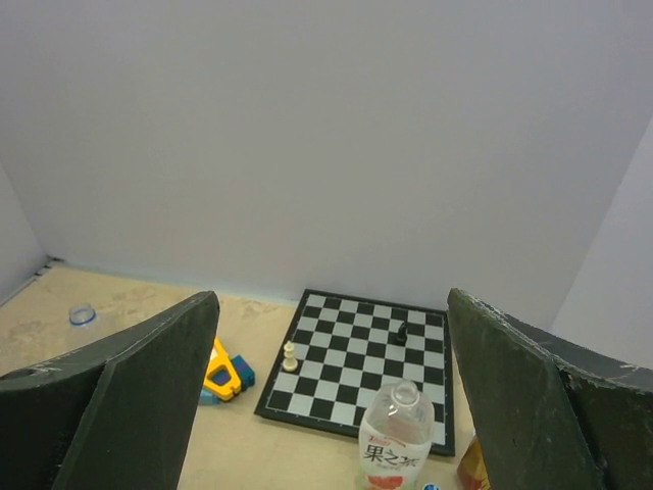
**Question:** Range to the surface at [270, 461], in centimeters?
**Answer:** 59.8 centimeters

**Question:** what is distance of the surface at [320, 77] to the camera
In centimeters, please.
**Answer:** 63.2 centimeters

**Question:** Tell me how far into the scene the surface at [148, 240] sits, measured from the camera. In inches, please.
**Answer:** 35.6 inches

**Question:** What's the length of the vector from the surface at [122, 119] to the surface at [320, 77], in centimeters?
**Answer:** 39.1 centimeters

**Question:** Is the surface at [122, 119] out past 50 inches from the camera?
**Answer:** No

